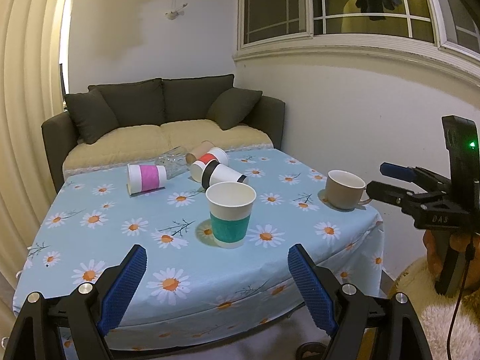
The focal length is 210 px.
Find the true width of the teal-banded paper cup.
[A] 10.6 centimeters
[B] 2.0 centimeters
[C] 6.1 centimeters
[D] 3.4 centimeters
[C]
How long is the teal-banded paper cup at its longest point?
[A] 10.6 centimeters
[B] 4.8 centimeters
[A]
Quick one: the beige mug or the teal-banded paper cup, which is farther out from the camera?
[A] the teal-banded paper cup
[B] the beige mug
[B]
